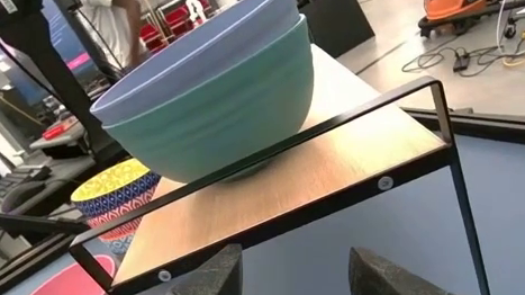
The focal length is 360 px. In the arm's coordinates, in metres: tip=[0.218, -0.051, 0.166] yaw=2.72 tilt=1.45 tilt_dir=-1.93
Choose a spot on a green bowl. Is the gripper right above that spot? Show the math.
Green bowl: at (219, 113)
Where the gripper would land: below the image
Offset right in the image ≈ -0.025 m
Offset up in the image ≈ 0.113 m
Image right, in the arm's axes = (cos(yaw), sin(yaw)) = (cos(2.72), sin(2.72)) = (-0.912, 0.409)
Image up, in the arm's axes = (-sin(yaw), cos(yaw)) = (-0.409, -0.912)
Move = offset right × image right + offset up × image up = -0.025 × (-0.912, 0.409) + 0.113 × (-0.409, -0.912) = (-0.023, -0.113) m
New position = tip + move = (0.218, -0.051) + (-0.023, -0.113) = (0.195, -0.164) m
Distance to move = √((-0.023)² + (-0.113)²) = 0.115 m
Lined up (within 0.02 m)? 0.115 ≥ 0.02, so no
